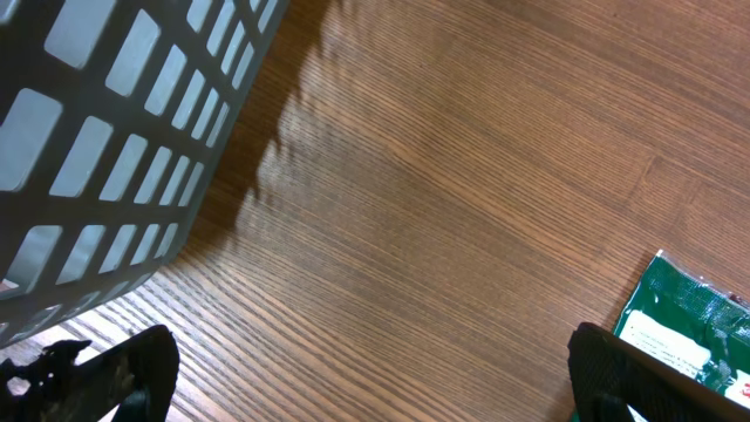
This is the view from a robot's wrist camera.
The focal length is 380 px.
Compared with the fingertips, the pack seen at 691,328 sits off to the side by 216 mm to the right.
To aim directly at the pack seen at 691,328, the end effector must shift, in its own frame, down.
